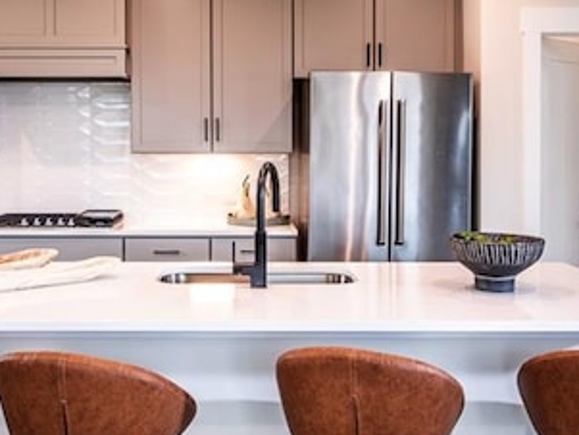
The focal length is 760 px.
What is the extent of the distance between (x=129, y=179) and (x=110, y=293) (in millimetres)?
2381

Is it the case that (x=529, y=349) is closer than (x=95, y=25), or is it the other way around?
(x=529, y=349)

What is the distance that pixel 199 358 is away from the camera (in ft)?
7.77

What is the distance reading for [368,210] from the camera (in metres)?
4.01

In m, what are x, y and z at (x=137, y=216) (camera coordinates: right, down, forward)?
(-0.95, -0.01, 4.70)

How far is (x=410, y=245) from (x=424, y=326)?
1984mm

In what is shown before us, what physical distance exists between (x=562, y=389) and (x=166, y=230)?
2.55 meters

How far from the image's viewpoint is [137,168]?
4.68 m

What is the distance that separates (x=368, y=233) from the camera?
4.02 m

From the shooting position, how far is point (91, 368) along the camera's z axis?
182 cm

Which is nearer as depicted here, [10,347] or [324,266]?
[10,347]

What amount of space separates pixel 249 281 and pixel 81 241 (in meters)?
1.67

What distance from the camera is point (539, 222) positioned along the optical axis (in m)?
4.24

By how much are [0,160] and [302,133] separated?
1.88m

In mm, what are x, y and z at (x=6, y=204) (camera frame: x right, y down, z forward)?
(-1755, -77, 4619)

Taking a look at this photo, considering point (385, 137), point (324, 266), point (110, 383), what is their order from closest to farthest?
point (110, 383) → point (324, 266) → point (385, 137)

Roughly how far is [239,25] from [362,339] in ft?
8.32

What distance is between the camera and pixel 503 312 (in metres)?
2.20

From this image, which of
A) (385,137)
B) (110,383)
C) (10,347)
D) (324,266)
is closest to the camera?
(110,383)

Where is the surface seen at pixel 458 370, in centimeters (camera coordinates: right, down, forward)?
(52, 47, 243)

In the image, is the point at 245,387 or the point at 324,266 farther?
the point at 324,266

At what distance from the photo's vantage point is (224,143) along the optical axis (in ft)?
14.4

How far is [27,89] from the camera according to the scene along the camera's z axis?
4.57 meters
